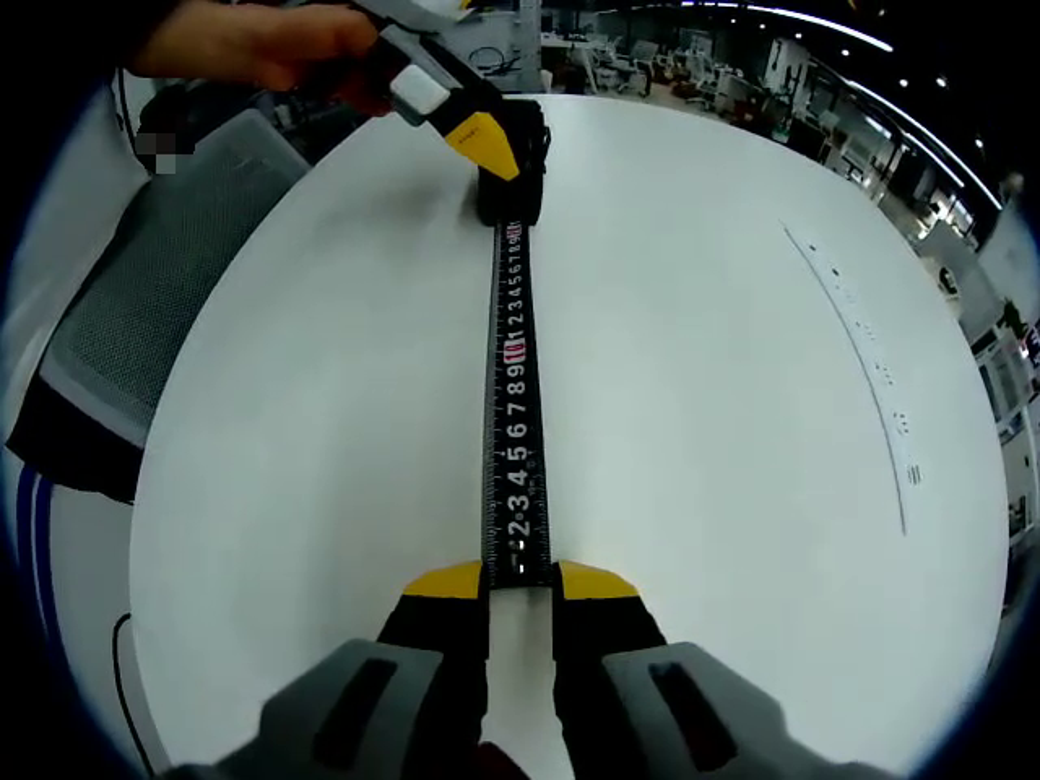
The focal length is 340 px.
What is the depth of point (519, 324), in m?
0.16
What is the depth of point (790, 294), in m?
0.20
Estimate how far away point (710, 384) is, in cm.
16.5
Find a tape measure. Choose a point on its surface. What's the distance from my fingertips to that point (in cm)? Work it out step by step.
Where the fingertips would meet: at (537, 557), depth ≈ 12.5 cm
Tape measure: at (517, 556), depth ≈ 11.1 cm
Ahead = object depth − fingertip depth = 11.1 − 12.5 = -1.4 cm
Right of the fingertips ≈ -0.7 cm
Down from the fingertips ≈ -0.8 cm
Distance = √(ahead² + right² + down²) = √((-1.4)² + (-0.7)² + (-0.8)²) = 1.8 cm
